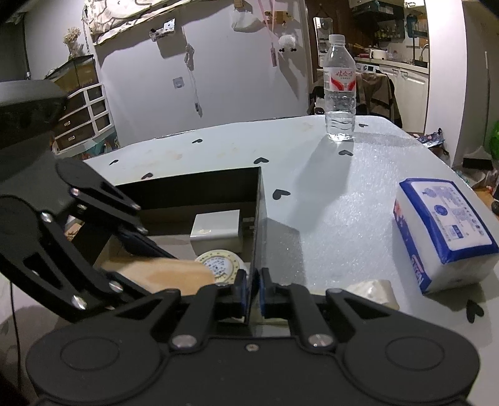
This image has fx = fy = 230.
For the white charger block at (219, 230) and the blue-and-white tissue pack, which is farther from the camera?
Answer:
white charger block
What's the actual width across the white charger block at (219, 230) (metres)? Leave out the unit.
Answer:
0.054
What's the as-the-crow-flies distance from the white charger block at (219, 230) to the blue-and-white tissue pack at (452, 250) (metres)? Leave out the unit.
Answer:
0.220
